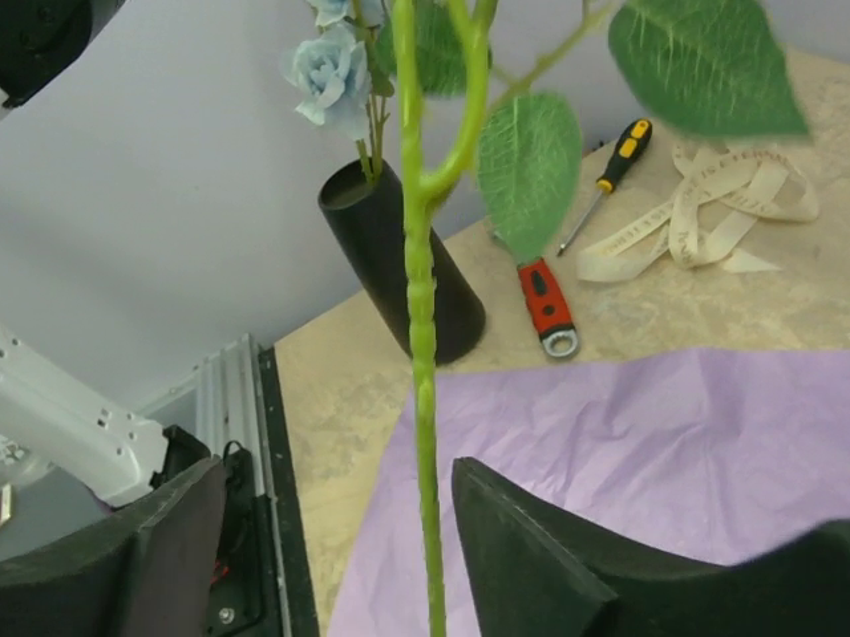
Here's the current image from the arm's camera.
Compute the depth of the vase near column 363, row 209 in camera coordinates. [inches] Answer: 18.9 inches
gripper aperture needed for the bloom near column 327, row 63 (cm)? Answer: 4.6 centimetres
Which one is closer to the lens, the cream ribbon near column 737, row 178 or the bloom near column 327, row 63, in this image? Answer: the bloom
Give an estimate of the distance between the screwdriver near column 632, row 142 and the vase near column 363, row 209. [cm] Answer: 35.8 centimetres
